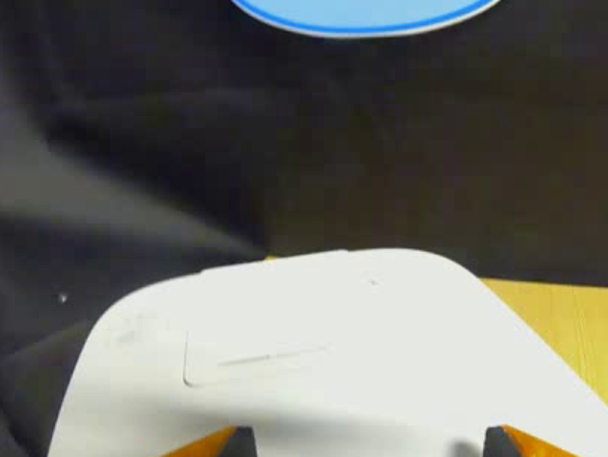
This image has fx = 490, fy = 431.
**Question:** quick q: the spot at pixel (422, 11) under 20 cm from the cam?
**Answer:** no

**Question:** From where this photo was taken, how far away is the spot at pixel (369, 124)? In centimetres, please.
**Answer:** Roughly 45.0 cm.

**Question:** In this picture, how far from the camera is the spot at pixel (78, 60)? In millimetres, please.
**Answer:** About 491 mm.

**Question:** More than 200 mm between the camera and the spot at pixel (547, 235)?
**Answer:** yes

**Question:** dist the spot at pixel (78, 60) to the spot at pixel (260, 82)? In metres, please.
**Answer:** Roughly 0.241 m.

